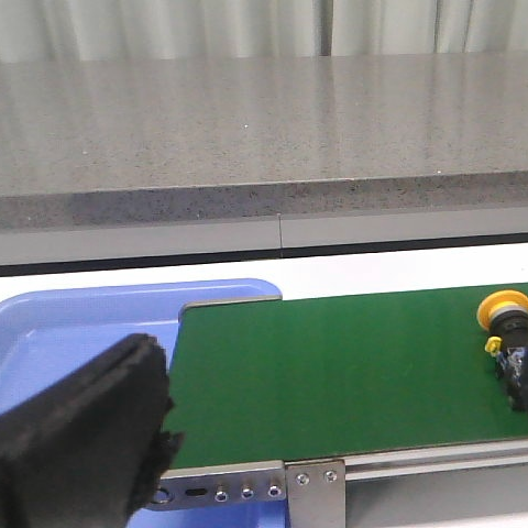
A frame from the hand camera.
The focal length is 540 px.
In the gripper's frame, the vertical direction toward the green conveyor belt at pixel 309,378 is down.
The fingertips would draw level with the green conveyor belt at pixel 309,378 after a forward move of 20.7 cm.
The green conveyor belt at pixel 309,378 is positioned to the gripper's left.
